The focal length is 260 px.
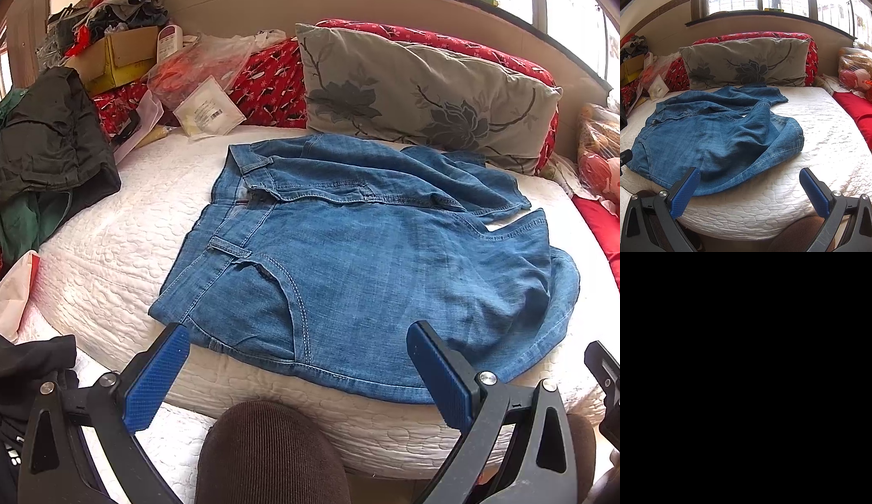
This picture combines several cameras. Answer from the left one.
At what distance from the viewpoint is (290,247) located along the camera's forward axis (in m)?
0.283

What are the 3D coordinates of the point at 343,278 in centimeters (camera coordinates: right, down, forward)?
(3.3, 2.7, 25.6)

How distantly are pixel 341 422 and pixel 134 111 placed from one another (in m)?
0.909

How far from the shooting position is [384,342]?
21.1cm

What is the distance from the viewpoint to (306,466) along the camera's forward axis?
0.527 feet

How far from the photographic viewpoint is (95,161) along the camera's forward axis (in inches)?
13.64

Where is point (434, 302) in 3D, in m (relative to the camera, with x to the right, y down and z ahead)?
(0.120, 0.048, 0.225)

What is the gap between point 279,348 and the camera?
0.728 ft

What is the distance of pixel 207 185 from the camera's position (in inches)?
15.11

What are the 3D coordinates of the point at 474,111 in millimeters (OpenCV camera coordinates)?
(349, -295, 397)

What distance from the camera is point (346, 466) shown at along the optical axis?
214mm

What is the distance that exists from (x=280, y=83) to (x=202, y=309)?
1.905ft

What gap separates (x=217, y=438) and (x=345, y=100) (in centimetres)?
62.9

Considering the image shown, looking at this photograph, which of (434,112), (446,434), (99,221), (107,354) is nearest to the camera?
(446,434)

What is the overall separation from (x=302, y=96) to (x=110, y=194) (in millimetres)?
505

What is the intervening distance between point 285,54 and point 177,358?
2.272ft

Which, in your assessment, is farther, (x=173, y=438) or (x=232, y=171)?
(x=232, y=171)

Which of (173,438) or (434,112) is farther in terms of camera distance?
(434,112)

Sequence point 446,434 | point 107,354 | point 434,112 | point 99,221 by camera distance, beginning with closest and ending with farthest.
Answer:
point 446,434 → point 107,354 → point 99,221 → point 434,112

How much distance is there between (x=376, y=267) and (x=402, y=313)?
0.191ft

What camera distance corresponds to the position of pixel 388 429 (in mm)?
201

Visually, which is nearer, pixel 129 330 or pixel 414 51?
pixel 129 330

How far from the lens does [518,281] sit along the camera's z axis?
0.219 metres
